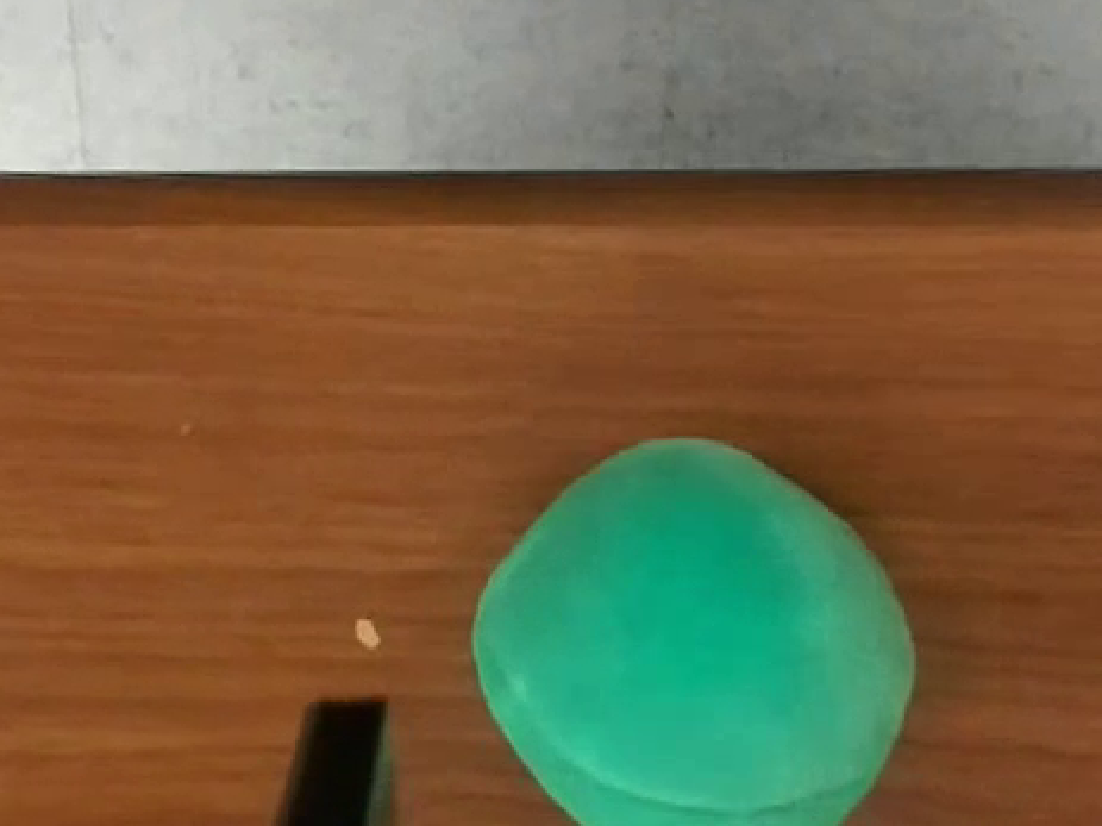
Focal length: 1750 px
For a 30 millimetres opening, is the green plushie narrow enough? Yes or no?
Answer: no
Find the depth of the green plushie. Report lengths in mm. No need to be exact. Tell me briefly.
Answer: It's roughly 240 millimetres from the lens.
